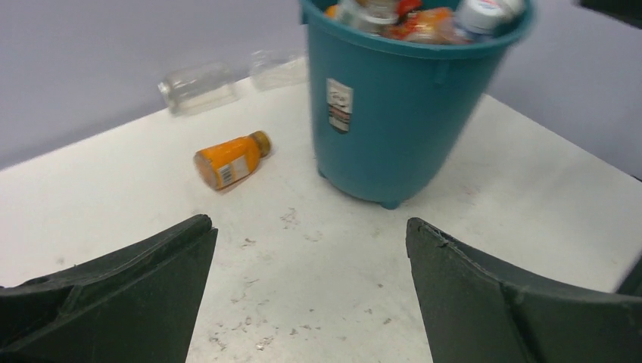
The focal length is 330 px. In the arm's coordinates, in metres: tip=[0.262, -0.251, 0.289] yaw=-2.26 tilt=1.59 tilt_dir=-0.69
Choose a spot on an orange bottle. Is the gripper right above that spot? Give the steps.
Orange bottle: pixel (225, 162)
Where the gripper would land: (301, 362)
Gap right in the picture: about -0.123 m
Gap up in the picture: about 0.250 m
Picture right, in the arm's axes = (cos(yaw), sin(yaw)) = (cos(-2.26), sin(-2.26)) = (-0.636, -0.772)
Picture up, in the arm's axes = (-sin(yaw), cos(yaw)) = (0.772, -0.636)
Move = gap right * picture right + gap up * picture up = -0.123 * (-0.636, -0.772) + 0.250 * (0.772, -0.636) = (0.271, -0.064) m
New position = tip + move = (0.262, -0.251) + (0.271, -0.064) = (0.533, -0.315) m
Length of the move = sqrt(0.271^2 + (-0.064)^2) = 0.278 m
Lined up (within 0.02 m)? 0.278 >= 0.02, so no
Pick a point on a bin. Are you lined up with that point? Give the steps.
Bin: pixel (397, 90)
Where the gripper would land: (301, 362)
Gap right in the picture: about 0.079 m
Gap up in the picture: about 0.183 m
Picture right, in the arm's axes = (cos(yaw), sin(yaw)) = (cos(-2.26), sin(-2.26)) = (-0.636, -0.772)
Picture up, in the arm's axes = (-sin(yaw), cos(yaw)) = (0.772, -0.636)
Move = gap right * picture right + gap up * picture up = 0.079 * (-0.636, -0.772) + 0.183 * (0.772, -0.636) = (0.091, -0.177) m
New position = tip + move = (0.262, -0.251) + (0.091, -0.177) = (0.353, -0.428) m
Length of the move = sqrt(0.091^2 + (-0.177)^2) = 0.199 m
Lined up (within 0.02 m)? 0.199 >= 0.02, so no
